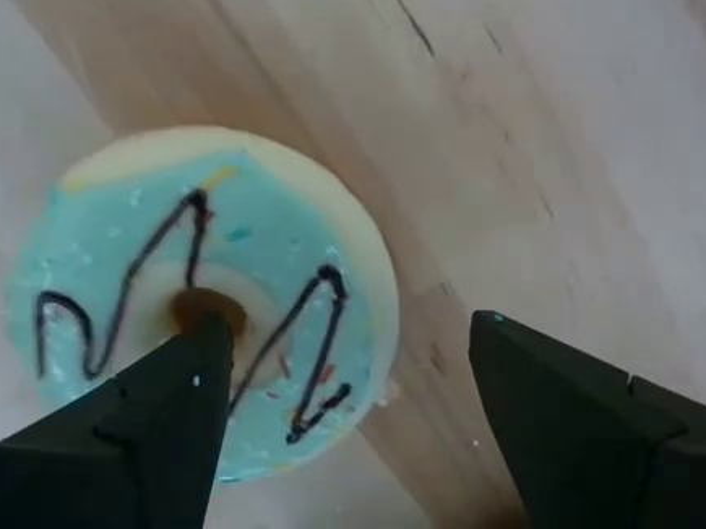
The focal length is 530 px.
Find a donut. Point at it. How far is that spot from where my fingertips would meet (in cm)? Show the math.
Where the fingertips would meet: at (352, 331), depth: about 10.9 cm
Donut: at (112, 262), depth: about 10.0 cm
Ahead = object depth - fingertip depth = 10.0 - 10.9 = -0.9 cm
Right of the fingertips: about -4.6 cm
Down from the fingertips: about -1.5 cm
Straight-line distance = sqrt(ahead^2 + right^2 + down^2) = sqrt((-0.9)^2 + (-4.6)^2 + (-1.5)^2) = 4.9 cm
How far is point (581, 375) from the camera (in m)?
0.07
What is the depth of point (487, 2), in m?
0.11
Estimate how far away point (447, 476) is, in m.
0.15
